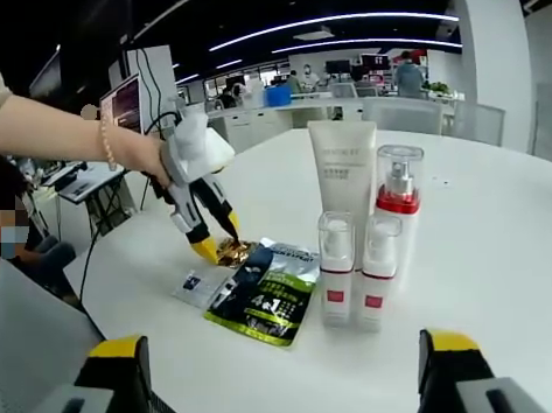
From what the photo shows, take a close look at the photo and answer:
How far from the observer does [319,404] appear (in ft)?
0.503

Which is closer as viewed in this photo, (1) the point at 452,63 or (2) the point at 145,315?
(2) the point at 145,315

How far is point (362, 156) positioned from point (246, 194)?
0.394 m

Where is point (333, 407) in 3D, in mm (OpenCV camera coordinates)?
(46, 165, 148)

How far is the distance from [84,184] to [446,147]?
116.8 cm

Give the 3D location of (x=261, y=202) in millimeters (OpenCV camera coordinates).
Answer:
(-29, -9, 515)

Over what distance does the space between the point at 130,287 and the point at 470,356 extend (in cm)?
41.8

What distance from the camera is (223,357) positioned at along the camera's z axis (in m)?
0.210

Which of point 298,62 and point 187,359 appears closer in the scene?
point 187,359

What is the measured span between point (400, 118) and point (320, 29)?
183.58 inches

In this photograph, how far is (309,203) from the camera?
18.78 inches

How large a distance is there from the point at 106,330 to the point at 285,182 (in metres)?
0.490

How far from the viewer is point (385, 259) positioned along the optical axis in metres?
0.167

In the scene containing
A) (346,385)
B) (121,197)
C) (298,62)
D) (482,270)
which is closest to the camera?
(346,385)

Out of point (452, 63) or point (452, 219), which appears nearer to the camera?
point (452, 219)

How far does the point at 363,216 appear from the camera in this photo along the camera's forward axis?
22.3 centimetres

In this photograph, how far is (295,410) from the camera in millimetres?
152

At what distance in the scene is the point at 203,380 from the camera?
18.7 centimetres

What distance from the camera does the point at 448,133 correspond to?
4.951 ft

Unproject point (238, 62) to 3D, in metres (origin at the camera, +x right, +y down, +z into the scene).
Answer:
(-0.934, -3.573, 5.265)

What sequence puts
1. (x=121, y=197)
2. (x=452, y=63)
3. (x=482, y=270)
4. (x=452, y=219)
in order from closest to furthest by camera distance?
(x=482, y=270) < (x=452, y=219) < (x=121, y=197) < (x=452, y=63)

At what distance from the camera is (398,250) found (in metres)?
0.167

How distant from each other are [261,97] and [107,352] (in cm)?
313.7
